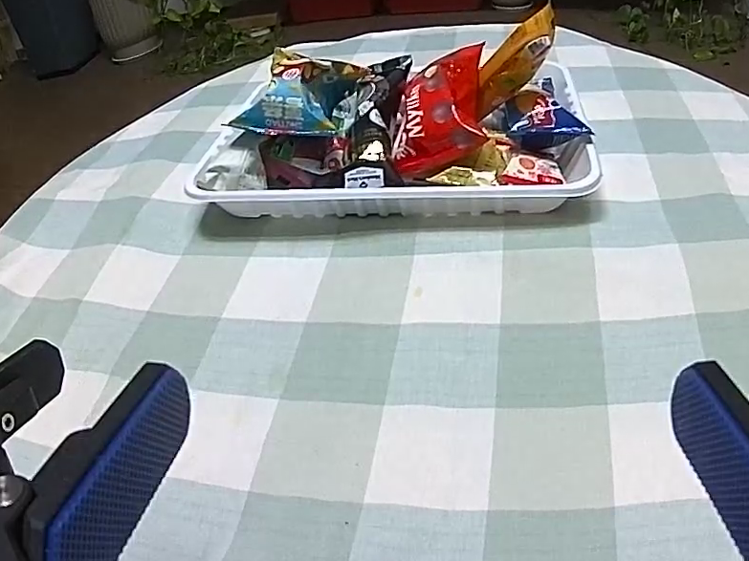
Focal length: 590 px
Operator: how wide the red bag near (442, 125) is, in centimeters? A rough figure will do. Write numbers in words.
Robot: six centimetres
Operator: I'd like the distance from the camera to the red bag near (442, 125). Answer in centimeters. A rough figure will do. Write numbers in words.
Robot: thirty-eight centimetres
